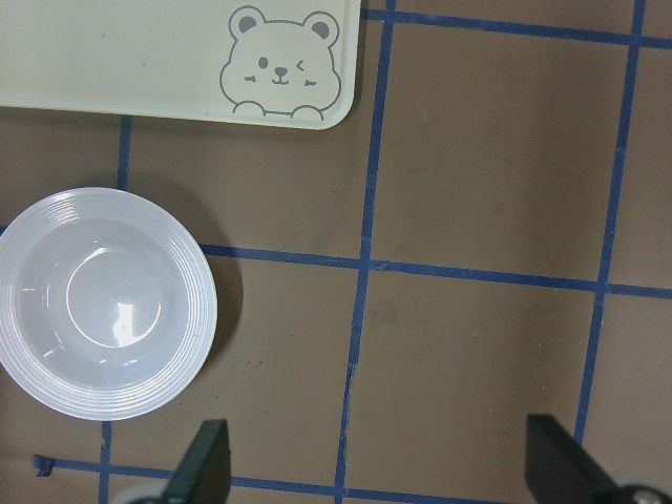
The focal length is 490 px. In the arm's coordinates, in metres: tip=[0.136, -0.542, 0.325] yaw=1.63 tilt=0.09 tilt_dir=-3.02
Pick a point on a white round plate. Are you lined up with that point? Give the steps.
White round plate: at (104, 301)
Going straight down, the gripper lands at: (353, 301)
Gap right in the picture ≈ -0.249 m
Gap up in the picture ≈ 0.006 m
Picture right, in the arm's axes = (cos(yaw), sin(yaw)) = (cos(1.63), sin(1.63)) = (-0.059, 0.998)
Picture up, in the arm's axes = (-sin(yaw), cos(yaw)) = (-0.998, -0.059)
Move = gap right × picture right + gap up × picture up = -0.249 × (-0.059, 0.998) + 0.006 × (-0.998, -0.059) = (0.009, -0.249) m
Goal = tip + move = (0.136, -0.542) + (0.009, -0.249) = (0.145, -0.791) m
Distance to move = √(0.009² + (-0.249)²) = 0.249 m
Lined up (within 0.02 m)? 0.249 ≥ 0.02, so no
